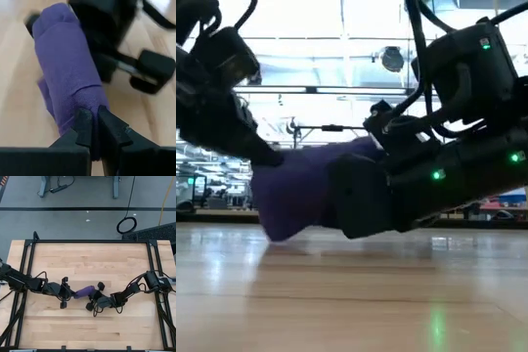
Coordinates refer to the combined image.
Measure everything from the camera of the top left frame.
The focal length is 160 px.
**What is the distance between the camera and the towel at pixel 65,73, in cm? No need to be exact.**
Roughly 11 cm from the viewpoint.

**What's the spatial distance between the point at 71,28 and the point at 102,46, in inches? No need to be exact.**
About 2 in apart.

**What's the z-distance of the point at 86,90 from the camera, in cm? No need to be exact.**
The camera is 11 cm from the point at 86,90.

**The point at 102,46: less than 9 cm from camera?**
no

